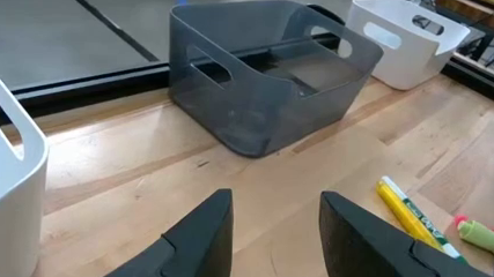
Query: Should the robot shift its gripper right or left to make more space between the gripper and the yellow-green marker at column 402, row 195?
Result: Left.
Query: Which sideways direction is toward the pink marker at column 461, row 217 for the gripper, left or right?
Result: Right.
Query: Would a 40 cm advance of the gripper push its fingertips past the spot where they're even with the yellow-green marker at column 402, row 195? Reply YES or NO.
Result: YES.
Query: Estimate from the photo: is the yellow highlighter at column 412, row 224 more than 12 cm from the gripper's fingertips in a straight line? Reply YES or NO.
Result: YES.
